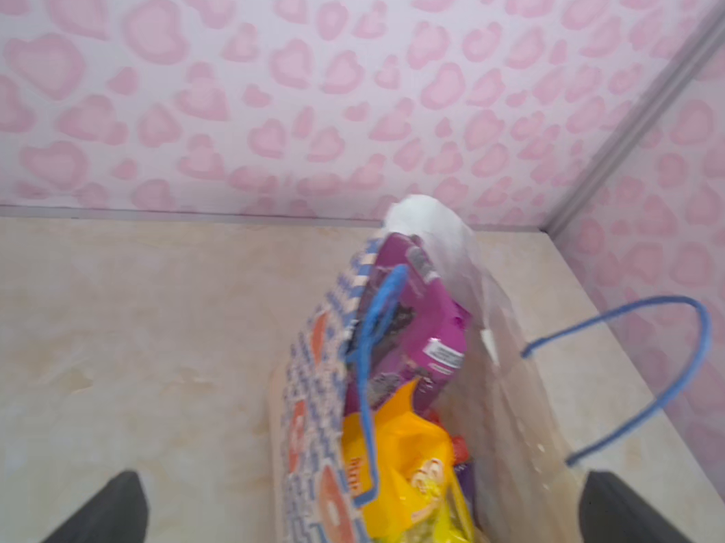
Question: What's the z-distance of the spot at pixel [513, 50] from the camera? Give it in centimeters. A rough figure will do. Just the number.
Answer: 65

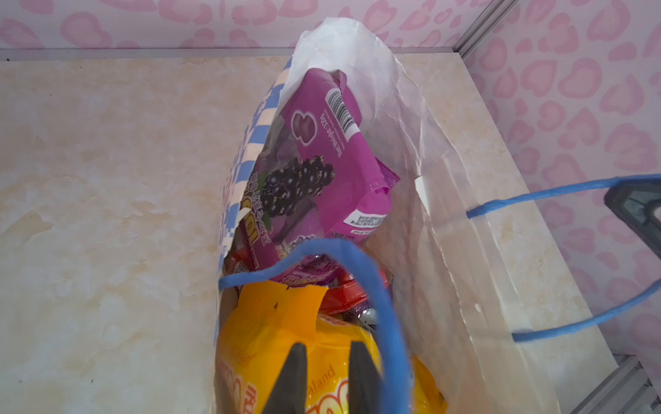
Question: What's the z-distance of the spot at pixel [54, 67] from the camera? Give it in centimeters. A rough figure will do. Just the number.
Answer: 39

